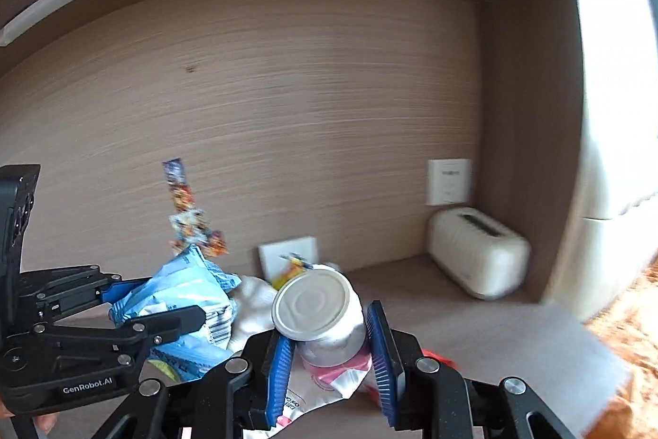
Query: What does the white plastic cup measure across (centimetres)?
Result: That'd be about 2.6 centimetres.
Query: wondering how long the white plastic cup is
In centimetres, please.
Result: It comes to about 3.7 centimetres.
Query: what is distance of the pink-and-white wrapper to the camera
In centimetres, please.
Result: Close to 11.5 centimetres.
Query: what is distance of the white plastic cup to the camera
In centimetres, please.
Result: Its depth is about 9.9 centimetres.
